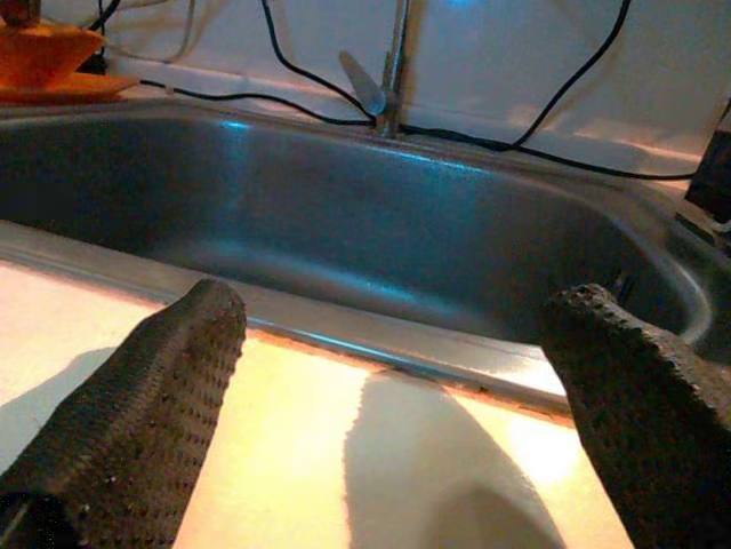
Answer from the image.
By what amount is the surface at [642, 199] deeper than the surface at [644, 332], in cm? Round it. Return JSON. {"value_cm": 31}
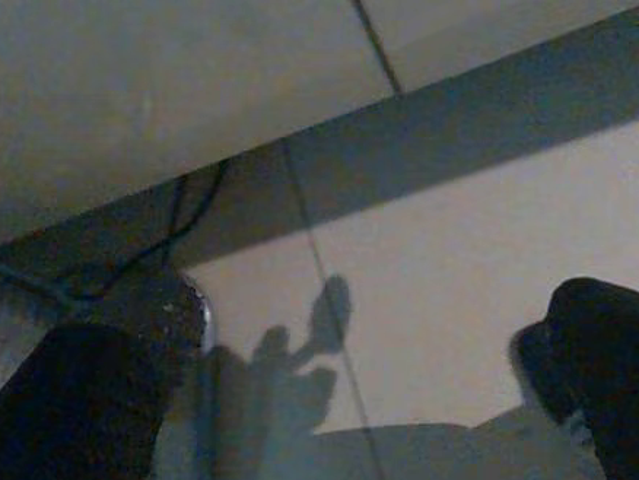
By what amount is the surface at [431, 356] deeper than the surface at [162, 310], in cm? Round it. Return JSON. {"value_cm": 54}
